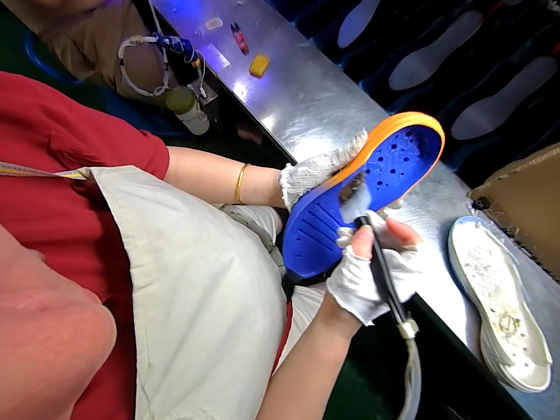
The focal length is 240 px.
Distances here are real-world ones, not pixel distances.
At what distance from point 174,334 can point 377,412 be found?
4.023ft

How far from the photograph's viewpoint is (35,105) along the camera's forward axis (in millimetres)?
175

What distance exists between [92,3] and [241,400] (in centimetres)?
106.8

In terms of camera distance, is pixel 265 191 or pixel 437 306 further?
pixel 437 306

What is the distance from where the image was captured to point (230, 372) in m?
0.189

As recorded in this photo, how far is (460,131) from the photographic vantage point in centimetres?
58.9

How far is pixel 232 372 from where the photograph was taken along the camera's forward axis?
191mm

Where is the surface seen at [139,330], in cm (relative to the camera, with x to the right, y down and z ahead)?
(-8.4, 7.2, 14.4)

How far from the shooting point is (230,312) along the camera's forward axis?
204mm

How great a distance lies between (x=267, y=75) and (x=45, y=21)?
67.1 cm

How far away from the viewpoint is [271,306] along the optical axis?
0.263 meters

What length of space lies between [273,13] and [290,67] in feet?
0.602

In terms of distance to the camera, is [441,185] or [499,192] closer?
[499,192]

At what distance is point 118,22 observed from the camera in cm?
75.8

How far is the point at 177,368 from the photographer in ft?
0.520

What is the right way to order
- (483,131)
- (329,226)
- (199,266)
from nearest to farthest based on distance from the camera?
1. (199,266)
2. (329,226)
3. (483,131)

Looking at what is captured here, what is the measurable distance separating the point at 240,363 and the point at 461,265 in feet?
1.485

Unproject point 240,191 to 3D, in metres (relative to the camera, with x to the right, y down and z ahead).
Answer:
(-0.057, -0.026, 0.349)

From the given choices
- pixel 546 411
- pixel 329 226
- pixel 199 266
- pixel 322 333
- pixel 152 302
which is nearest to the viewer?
pixel 152 302

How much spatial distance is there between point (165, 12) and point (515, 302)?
3.519ft

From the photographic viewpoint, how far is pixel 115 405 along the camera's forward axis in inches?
5.55

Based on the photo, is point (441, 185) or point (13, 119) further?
point (441, 185)

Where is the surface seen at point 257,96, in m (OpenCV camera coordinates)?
(-0.056, -0.284, 0.604)
